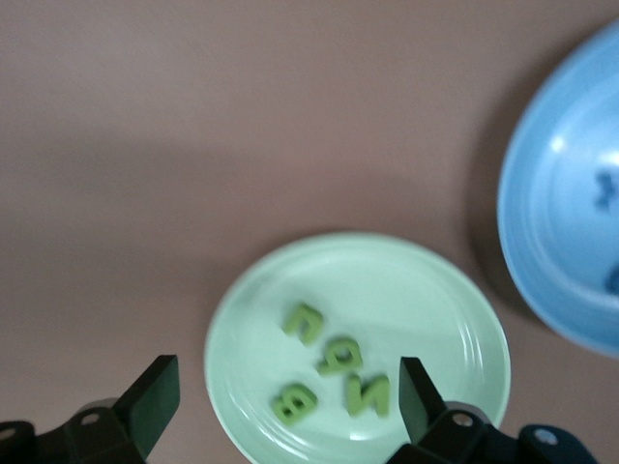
end effector to the green plate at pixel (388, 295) axial = 86 millimetres.
in-plane offset from the gripper axis to the green plate = Right: 60 millimetres and up: 15 millimetres.
hand lateral shift for the green foam letter at pixel (342, 353) = Right: 31 millimetres.
the green foam letter at pixel (342, 353) forward separation from the fingertips along the approach axis = 95 millimetres.
